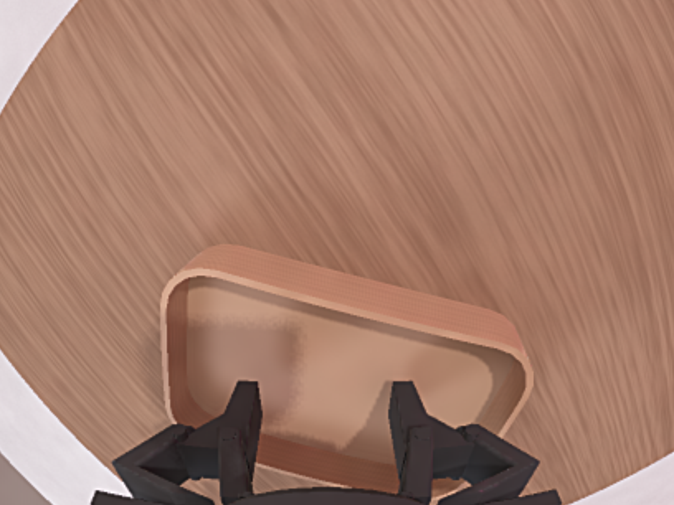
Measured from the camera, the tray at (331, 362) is 13.7 centimeters away.
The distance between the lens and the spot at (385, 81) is 10.2 centimeters.
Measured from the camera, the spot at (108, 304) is 14.7 centimeters away.
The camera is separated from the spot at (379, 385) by 13.8 centimeters.
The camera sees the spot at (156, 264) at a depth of 13.6 centimeters.
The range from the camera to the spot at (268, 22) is 10.0 centimeters.
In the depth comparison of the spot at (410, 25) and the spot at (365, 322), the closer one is the spot at (410, 25).
